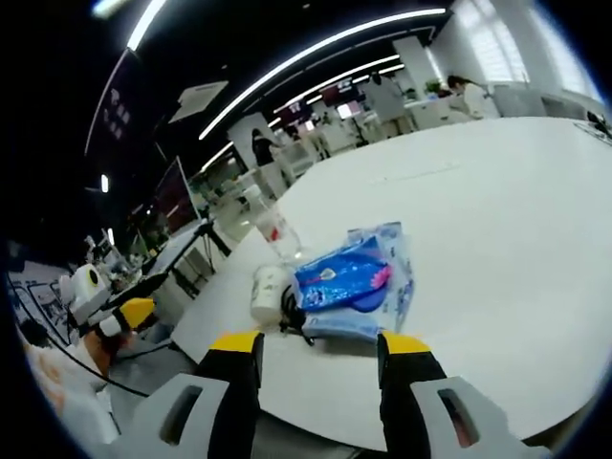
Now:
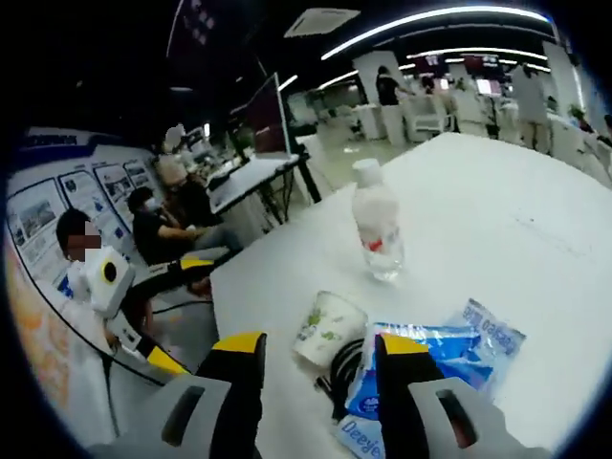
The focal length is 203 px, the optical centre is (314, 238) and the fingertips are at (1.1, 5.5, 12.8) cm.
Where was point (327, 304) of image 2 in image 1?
[259, 272]
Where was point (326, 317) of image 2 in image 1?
[262, 279]
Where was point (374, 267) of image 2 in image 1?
[285, 257]
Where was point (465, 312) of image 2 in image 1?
[348, 237]
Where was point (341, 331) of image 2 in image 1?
[276, 282]
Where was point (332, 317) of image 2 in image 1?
[266, 277]
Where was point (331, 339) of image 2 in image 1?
[272, 289]
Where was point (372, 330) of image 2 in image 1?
[293, 271]
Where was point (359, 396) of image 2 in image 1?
[303, 299]
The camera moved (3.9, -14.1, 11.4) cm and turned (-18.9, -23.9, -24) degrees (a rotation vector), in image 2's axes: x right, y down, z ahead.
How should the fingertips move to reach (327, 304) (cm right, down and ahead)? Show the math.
Same point in image 1: (259, 272)
Lens distortion: small
Corrected for the turn = (259, 272) rotated by (18.9, 23.9, 24) degrees = (349, 198)
Disparity in y = 198 − 304 = -106 px
Pixels from centre = 198 − 238 = -40 px
Depth = (focal length × move down − pixels from centre × move ahead) ÷ disparity = (203 × (-14.1) − (-40) × 11.4) ÷ (-106) = (-2862.3 − (-456)) ÷ (-106) = -2406.3 ÷ (-106) = 22.7 cm
Right of the camera ≈ 1.4 cm
Down from the camera ≈ 7.6 cm
From the fingertips = (right, down, depth) − fingertips = (1.4, 7.6, 22.7) − (1.1, 5.5, 12.8) = (0.3, 2.1, 9.9) cm
Would the fingertips close on that exact spot? no
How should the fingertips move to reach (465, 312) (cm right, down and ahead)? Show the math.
Same point in image 1: (348, 237)
Lens distortion: too large to triangulate
Depth by eye ≈ 18.1 cm
Right of the camera ≈ 18.0 cm
Down from the camera ≈ 8.8 cm
From the fingertips = (right, down, depth) − fingertips = (18.0, 8.8, 18.1) − (1.1, 5.5, 12.8) = (16.9, 3.3, 5.3) cm
Would the fingertips close on that exact spot? no
